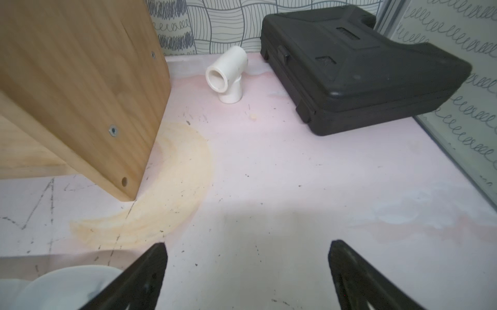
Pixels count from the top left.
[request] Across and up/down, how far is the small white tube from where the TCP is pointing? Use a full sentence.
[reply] Centering the claw on the small white tube means moving it 29 millimetres left and 72 millimetres up.
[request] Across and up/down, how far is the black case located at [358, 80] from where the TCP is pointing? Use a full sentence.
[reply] Centering the claw on the black case means moving it 116 millimetres right and 69 millimetres up.
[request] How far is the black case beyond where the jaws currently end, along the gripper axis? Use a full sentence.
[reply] Looking down the gripper's axis, the fingertips are behind the black case by 132 millimetres.
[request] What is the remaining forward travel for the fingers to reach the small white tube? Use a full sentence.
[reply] Ignoring sideways offset, the small white tube is ahead of the fingertips along the gripper's pointing direction by 168 millimetres.
